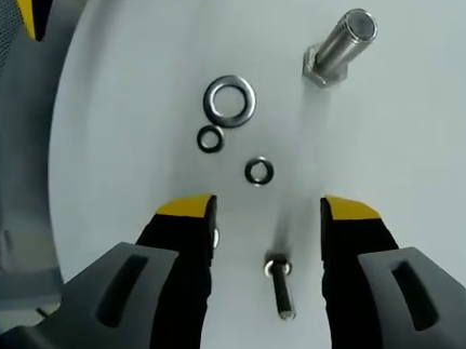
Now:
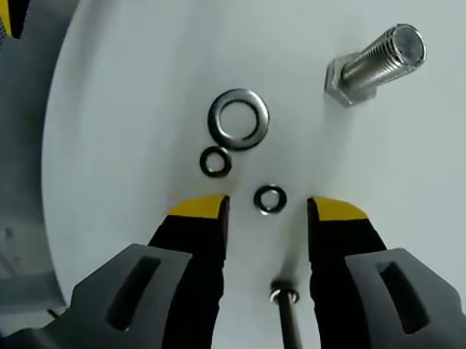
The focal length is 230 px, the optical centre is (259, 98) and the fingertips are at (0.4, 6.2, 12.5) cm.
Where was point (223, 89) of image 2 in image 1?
[216, 76]
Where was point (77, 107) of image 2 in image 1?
[85, 102]
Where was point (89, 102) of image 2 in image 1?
[96, 95]
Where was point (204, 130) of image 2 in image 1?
[200, 111]
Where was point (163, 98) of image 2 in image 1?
[165, 87]
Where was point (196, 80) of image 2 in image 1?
[193, 70]
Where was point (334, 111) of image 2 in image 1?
[311, 91]
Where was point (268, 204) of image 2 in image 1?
[257, 176]
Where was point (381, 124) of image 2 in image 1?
[356, 102]
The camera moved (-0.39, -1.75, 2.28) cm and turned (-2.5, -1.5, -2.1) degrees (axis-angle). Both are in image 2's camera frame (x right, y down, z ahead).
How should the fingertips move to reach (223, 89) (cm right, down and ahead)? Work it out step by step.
Same point in image 1: (216, 76)
Lens distortion: small
With the camera's turn undone = (216, 76) rotated by (2.5, 1.5, 2.1) degrees = (223, 64)
Parallax in y = 64 - 89 = -25 px
Pixels from centre = 64 - 98 = -34 px
Depth = (focal length * move down - pixels from centre * move ahead) / parallax = (230 * (-1.75) - (-34) * 2.28) / (-25) = (-402.5 - (-77.52)) / (-25) = -324.98 / (-25) = 13.0 cm
Right of the camera = (x - centre x) * depth / focal length = (223 - 259) * 13.0 / 230 = -2.0 cm
Down from the camera = (y - centre y) * depth / focal length = (89 - 98) * 13.0 / 230 = -0.5 cm
From the fingertips = (right, down, depth) - fingertips = (-2.0, -0.5, 13.0) - (0.4, 6.2, 12.5) = (-2.4, -6.7, 0.5) cm
Would closing now pinch that exact spot? no
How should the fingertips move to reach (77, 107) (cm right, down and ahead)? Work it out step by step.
Same point in image 1: (85, 102)
Lens distortion: too large to triangulate
Depth by eye ≈ 13.5 cm
Right of the camera ≈ -13.9 cm
Down from the camera ≈ 0.7 cm
From the fingertips = (right, down, depth) - fingertips = (-13.9, 0.7, 13.5) - (0.4, 6.2, 12.5) = (-14.3, -5.5, 1.0) cm
Would closing now pinch that exact spot? no
